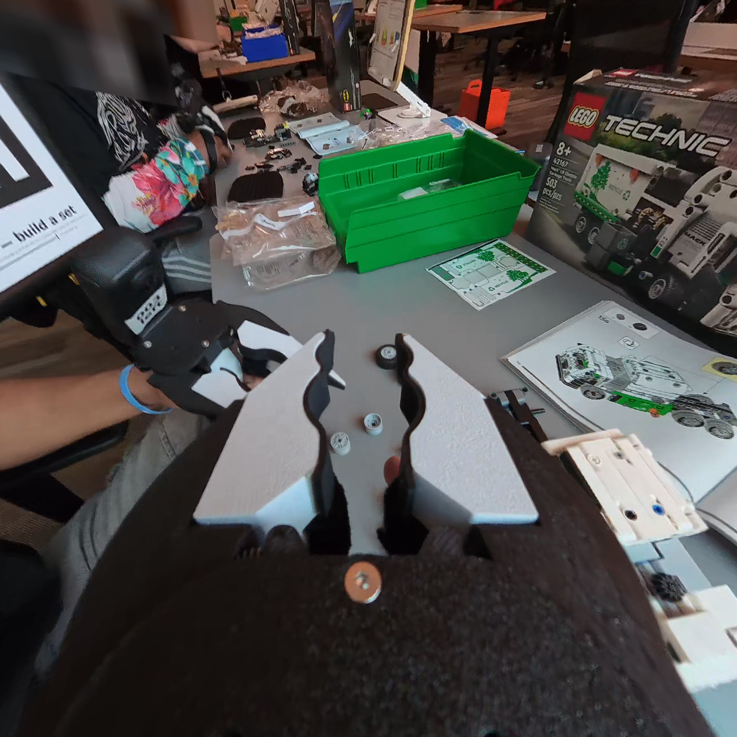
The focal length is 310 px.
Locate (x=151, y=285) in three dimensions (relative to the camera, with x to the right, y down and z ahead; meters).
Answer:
(-0.148, -0.057, 0.211)

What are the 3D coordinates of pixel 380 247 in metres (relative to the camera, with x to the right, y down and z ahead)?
(0.017, -0.179, 0.457)

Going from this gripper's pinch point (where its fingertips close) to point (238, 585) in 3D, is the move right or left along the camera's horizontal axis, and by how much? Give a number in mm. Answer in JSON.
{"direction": "left", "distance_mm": 20}

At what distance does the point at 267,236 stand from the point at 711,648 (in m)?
0.57

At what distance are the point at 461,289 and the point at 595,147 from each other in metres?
0.21

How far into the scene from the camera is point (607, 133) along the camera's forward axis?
34.9 centimetres

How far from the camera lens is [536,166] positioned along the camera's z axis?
43.4 cm

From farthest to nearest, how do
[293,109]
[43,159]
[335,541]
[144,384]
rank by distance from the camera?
[293,109] → [43,159] → [144,384] → [335,541]

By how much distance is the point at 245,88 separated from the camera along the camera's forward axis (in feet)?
7.08

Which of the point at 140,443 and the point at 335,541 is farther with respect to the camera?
the point at 140,443

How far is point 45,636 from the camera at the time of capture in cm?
30.4

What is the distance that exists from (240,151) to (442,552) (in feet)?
4.07

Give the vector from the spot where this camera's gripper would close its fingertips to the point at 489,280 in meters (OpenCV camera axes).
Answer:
(0.176, -0.112, 0.295)

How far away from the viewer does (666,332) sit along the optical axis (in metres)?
0.35

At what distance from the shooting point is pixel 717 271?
309 mm

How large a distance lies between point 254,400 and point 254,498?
0.03 metres

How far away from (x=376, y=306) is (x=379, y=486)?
0.819ft

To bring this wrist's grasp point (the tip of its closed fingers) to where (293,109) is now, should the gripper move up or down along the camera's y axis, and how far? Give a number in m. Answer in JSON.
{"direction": "up", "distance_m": 0.949}

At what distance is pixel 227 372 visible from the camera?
241 millimetres

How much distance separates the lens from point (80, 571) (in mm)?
363

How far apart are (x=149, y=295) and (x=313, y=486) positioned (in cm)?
22.1

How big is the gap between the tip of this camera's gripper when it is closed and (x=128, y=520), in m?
0.11

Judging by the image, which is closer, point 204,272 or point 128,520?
point 128,520

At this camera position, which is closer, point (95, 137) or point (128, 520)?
point (128, 520)

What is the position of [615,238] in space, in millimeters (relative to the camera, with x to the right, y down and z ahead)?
(306, -161, 383)

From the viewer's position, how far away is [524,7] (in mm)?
3691

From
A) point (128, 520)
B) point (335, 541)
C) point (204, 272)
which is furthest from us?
point (204, 272)
